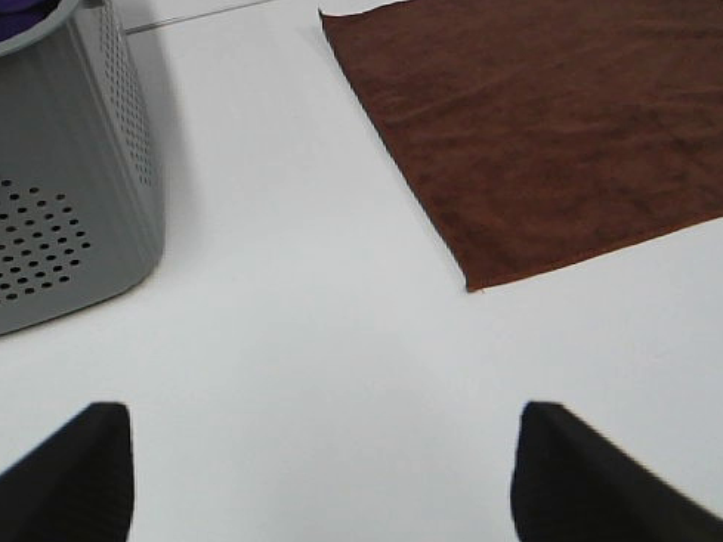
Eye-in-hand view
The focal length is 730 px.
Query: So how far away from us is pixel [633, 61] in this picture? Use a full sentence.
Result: Looking through the camera, pixel [633, 61] is about 23.3 inches away.
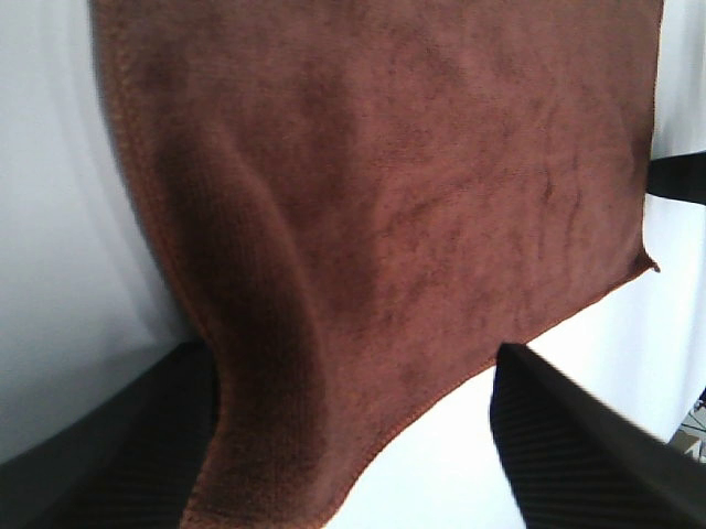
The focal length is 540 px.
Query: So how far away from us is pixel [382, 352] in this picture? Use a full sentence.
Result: Looking through the camera, pixel [382, 352] is about 6.6 inches away.
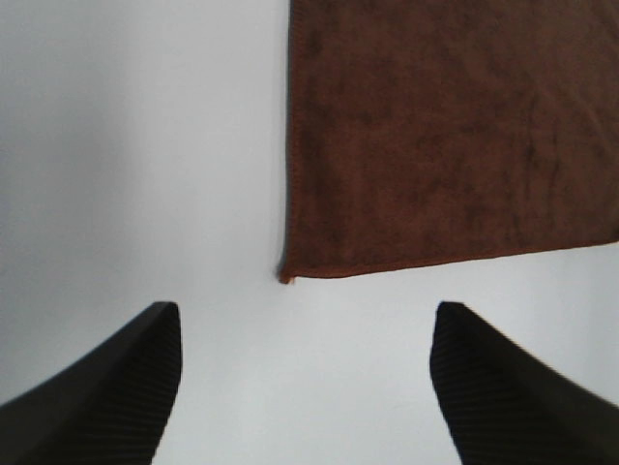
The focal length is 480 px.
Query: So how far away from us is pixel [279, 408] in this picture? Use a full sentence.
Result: Looking through the camera, pixel [279, 408] is about 8.7 inches away.
